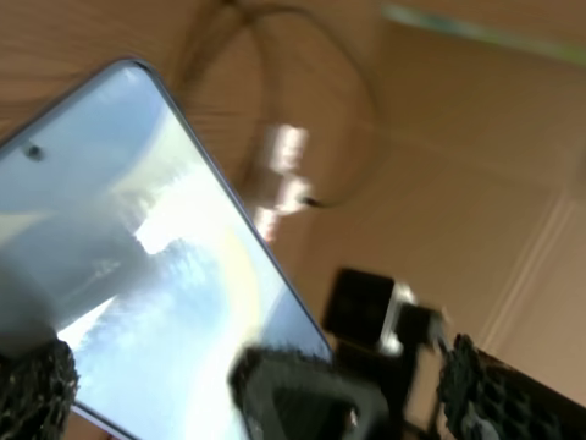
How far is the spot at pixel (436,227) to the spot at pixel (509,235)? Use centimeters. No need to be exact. My estimate is 13 centimeters.
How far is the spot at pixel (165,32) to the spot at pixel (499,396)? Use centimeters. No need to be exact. My estimate is 27 centimeters.
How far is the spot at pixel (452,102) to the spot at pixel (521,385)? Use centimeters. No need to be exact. My estimate is 82 centimeters.
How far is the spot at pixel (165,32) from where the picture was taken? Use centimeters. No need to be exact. It's roughly 26 centimeters from the lens.
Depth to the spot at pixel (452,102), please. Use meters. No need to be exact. I'd say 0.81 meters.
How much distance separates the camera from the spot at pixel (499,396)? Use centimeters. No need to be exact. Close to 8 centimeters.
